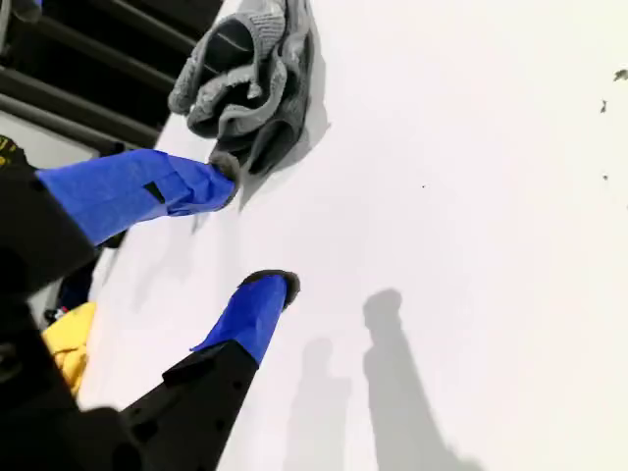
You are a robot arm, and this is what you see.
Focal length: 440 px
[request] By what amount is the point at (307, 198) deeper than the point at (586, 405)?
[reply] The point at (307, 198) sits 13.9 centimeters further back.
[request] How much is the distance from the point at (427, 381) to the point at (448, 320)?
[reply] Around 2.0 centimeters.
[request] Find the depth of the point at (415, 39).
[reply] I'd estimate 20.8 centimeters.
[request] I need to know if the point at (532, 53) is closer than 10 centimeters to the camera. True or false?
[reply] false
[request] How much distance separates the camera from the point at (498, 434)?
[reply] 11.5 centimeters from the camera.
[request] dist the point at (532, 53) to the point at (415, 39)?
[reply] That's roughly 7.3 centimeters.
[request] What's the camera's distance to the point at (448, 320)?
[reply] About 14.0 centimeters from the camera.
